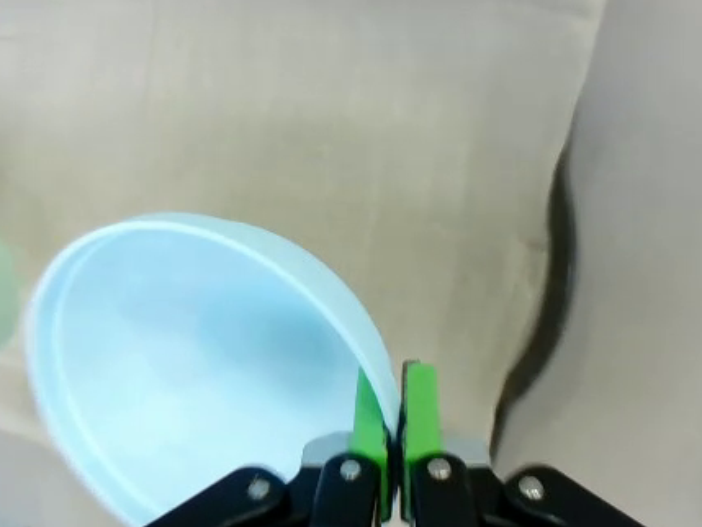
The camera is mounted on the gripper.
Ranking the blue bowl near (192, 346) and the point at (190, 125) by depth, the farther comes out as the point at (190, 125).
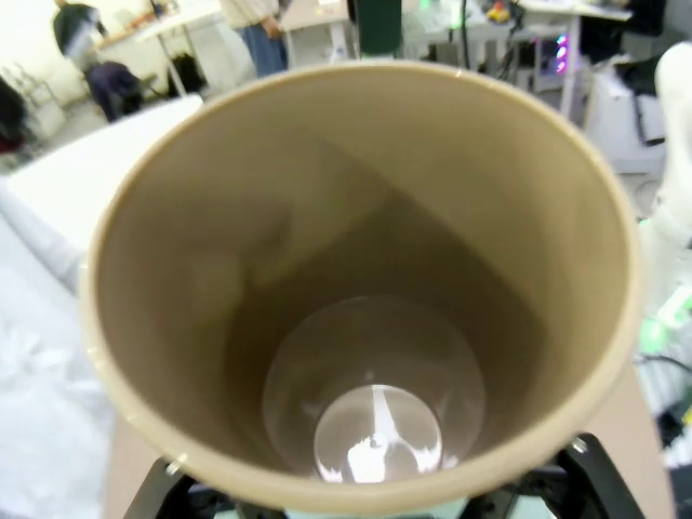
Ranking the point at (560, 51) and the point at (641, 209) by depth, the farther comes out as the point at (560, 51).
